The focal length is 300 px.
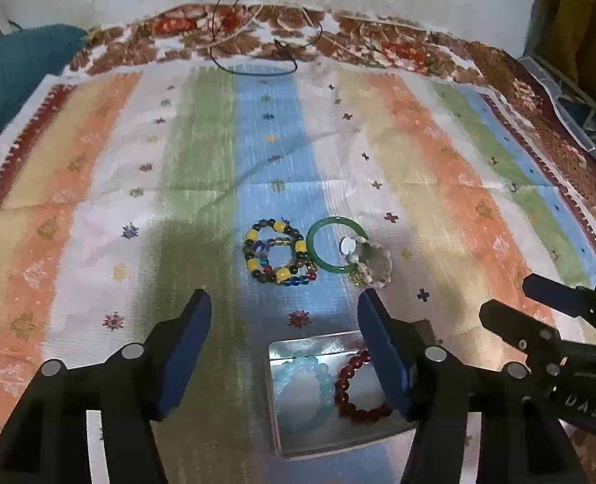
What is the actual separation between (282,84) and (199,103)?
0.179m

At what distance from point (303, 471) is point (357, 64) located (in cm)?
81.8

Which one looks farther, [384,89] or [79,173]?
[384,89]

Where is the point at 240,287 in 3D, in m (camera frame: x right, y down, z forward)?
(-0.059, 0.047, 0.301)

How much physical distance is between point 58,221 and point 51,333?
0.159 metres

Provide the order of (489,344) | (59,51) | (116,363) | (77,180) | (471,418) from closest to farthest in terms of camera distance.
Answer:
(116,363) → (471,418) → (489,344) → (77,180) → (59,51)

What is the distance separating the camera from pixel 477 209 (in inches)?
16.37

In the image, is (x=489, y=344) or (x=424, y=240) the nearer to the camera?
(x=489, y=344)

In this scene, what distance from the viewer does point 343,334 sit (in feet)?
0.735

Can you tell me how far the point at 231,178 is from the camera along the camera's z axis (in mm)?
385

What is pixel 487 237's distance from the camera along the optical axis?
387mm

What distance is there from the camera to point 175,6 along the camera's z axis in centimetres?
64.4

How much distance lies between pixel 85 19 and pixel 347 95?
0.898 metres

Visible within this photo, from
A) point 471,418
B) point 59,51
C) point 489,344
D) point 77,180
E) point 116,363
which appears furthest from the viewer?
point 59,51

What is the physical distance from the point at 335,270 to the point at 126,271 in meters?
0.232

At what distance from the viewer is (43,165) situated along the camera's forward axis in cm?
35.2

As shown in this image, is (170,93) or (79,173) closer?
(79,173)

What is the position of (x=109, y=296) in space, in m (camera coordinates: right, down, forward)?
(-0.197, 0.060, 0.264)

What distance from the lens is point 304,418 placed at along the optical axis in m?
0.231

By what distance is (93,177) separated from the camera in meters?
0.352

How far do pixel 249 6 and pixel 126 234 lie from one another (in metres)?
0.806

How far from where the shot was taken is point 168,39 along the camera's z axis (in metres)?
0.613

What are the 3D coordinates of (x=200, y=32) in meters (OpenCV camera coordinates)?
(-0.268, -0.583, 0.647)
